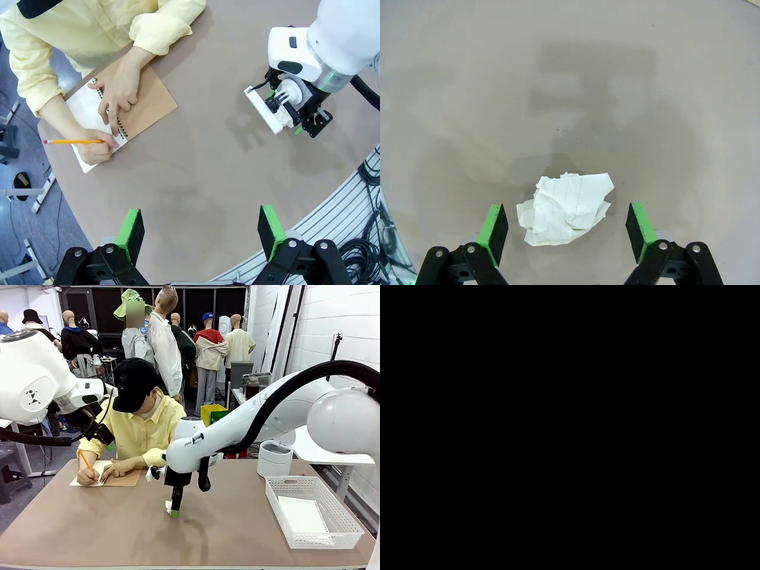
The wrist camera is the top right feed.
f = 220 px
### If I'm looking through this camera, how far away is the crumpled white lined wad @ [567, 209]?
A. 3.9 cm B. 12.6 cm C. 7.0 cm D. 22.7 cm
B.

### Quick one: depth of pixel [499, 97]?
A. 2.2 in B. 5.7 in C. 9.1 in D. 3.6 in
B.

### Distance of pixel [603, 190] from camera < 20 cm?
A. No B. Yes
B.

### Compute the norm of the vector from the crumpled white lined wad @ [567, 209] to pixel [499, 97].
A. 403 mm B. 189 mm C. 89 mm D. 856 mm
C.

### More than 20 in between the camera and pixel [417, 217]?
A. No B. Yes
A.

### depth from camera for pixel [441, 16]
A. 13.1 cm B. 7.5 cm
A.

